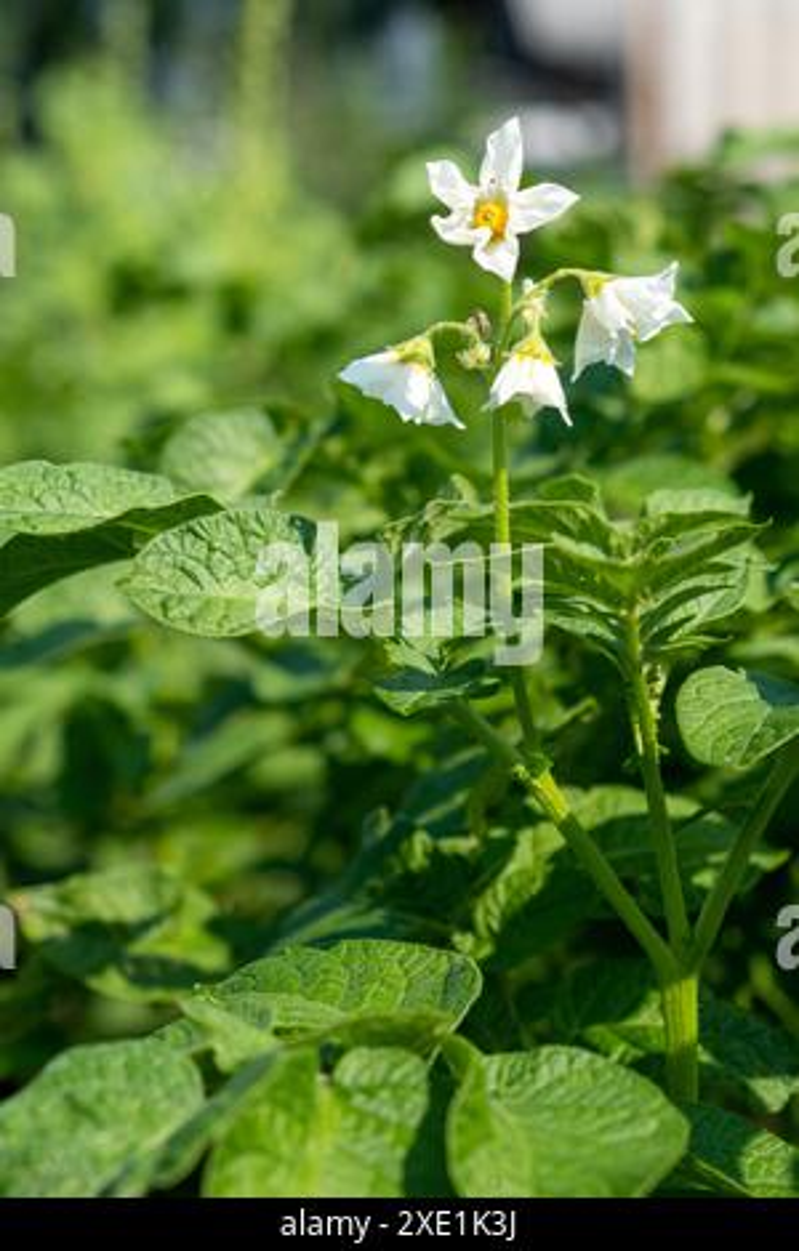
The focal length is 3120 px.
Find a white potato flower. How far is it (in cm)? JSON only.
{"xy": [496, 203], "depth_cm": 64.1}
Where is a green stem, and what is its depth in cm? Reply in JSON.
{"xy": [507, 517], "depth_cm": 60.2}
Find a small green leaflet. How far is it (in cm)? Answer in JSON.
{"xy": [355, 991], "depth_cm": 60.3}
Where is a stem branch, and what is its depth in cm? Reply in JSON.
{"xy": [656, 789], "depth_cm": 61.9}
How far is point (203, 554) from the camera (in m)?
0.61
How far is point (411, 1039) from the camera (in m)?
0.57
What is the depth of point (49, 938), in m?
0.81
